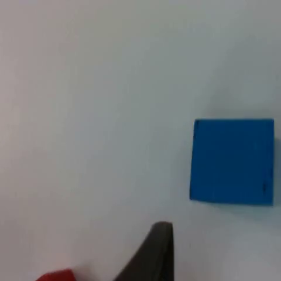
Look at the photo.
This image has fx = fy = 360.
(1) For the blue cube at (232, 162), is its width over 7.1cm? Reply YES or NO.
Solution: NO
